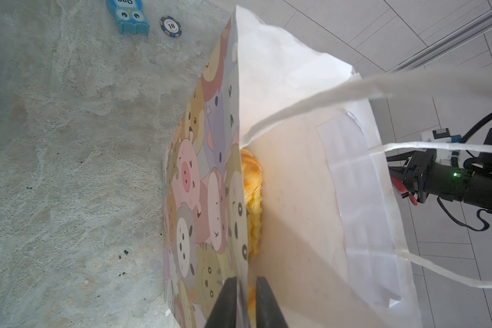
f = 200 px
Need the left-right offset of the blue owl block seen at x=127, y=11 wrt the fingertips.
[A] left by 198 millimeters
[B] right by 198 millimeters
[A]
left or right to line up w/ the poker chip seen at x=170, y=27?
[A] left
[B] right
[A]
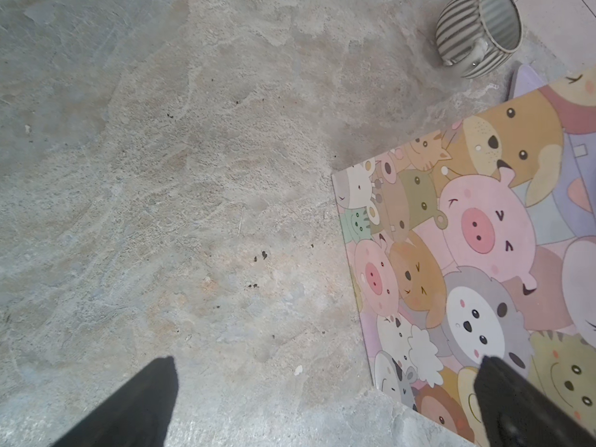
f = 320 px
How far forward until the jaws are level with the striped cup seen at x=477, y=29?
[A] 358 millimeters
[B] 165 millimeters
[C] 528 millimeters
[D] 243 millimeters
[A]
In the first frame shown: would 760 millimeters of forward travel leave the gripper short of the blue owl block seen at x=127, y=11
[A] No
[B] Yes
[A]
